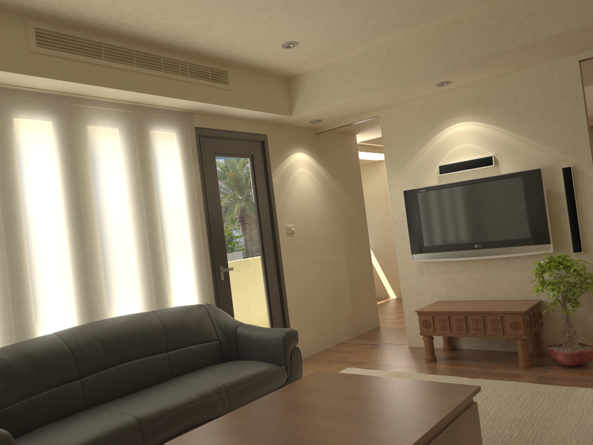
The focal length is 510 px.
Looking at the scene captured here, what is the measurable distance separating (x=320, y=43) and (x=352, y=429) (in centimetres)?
335

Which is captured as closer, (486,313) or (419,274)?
(486,313)

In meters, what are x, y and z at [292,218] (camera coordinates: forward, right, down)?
(5.73, -0.05, -0.05)

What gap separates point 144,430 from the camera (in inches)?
113

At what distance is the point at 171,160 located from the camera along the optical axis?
451 cm

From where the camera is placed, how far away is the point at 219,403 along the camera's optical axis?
3.29 m

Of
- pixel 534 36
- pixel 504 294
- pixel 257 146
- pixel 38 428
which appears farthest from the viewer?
pixel 257 146

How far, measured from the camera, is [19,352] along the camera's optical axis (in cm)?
309

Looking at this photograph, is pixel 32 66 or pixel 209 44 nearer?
pixel 32 66

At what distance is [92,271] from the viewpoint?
12.6 ft

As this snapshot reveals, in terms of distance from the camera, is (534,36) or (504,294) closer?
(534,36)

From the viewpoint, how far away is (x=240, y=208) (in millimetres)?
5197

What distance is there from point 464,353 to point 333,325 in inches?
63.3

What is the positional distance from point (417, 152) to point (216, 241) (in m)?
2.30

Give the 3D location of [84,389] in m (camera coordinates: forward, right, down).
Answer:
(3.24, -1.33, 1.05)

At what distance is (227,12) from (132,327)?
2345mm

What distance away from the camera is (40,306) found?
3523 mm

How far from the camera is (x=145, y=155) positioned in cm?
431

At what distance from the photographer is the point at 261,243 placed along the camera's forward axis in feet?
17.6

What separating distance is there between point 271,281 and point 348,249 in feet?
4.91

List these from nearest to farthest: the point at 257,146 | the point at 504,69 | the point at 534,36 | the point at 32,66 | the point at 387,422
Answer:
the point at 387,422
the point at 32,66
the point at 534,36
the point at 504,69
the point at 257,146

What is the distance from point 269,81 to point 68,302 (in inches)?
113

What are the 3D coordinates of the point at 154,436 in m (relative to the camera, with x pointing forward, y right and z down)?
(2.90, -0.80, 1.21)
